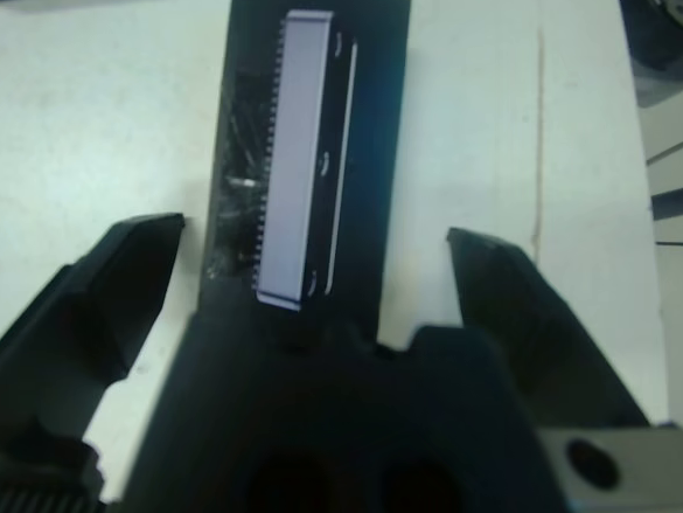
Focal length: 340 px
How much distance separates the camera from the lid seen at column 312, row 173?
(A) 3.9 inches (B) 0.9 inches (C) 0.5 inches (D) 1.9 inches
Answer: A
At what distance from the camera does the point at column 154, row 153 appear?
(A) 3.2 inches (B) 4.5 inches (C) 6.4 inches (D) 2.2 inches
Answer: B
Has the point at column 175, row 62 got more than 9 inches of space between it and the camera?
(A) Yes (B) No
Answer: B
